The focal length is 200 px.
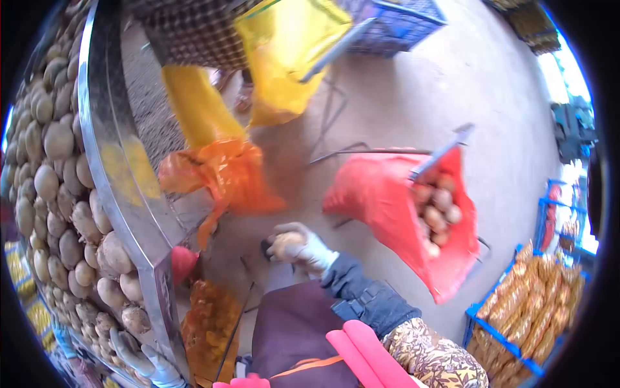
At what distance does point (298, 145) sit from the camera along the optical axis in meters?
0.933

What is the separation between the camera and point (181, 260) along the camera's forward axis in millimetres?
844

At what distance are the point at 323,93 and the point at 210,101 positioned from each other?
0.544 meters

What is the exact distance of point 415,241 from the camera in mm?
333

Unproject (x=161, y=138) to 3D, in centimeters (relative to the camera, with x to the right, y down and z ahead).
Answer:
(-74.7, -28.5, 83.9)

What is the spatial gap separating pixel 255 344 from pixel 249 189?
1.693ft

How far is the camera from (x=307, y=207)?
1.003 m

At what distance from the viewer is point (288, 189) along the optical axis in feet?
3.211

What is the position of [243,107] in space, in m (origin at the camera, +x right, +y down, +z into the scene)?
(-0.285, -0.416, 0.884)

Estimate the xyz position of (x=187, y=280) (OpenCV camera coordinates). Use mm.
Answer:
(-731, 567, 1018)

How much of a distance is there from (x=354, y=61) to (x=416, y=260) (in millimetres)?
960

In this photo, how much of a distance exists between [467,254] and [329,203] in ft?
2.161

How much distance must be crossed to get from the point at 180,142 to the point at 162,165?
1.399ft

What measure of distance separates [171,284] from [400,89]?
1.322m

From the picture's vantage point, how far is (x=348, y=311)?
1.051 ft

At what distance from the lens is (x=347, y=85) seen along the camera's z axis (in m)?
0.894

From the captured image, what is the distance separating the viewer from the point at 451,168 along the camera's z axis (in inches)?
16.39

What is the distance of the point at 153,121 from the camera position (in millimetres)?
824
